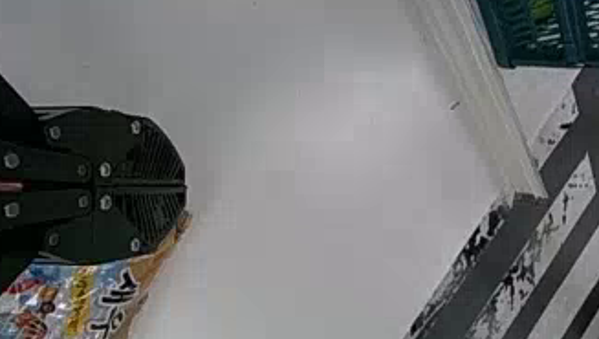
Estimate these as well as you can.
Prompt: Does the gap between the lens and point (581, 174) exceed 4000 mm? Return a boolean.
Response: False

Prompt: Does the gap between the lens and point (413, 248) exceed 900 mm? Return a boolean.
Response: False

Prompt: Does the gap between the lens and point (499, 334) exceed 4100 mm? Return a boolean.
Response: False

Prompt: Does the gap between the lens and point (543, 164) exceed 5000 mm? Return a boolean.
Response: False

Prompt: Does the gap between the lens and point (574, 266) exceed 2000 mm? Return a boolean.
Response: True

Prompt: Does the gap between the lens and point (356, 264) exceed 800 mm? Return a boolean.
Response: False

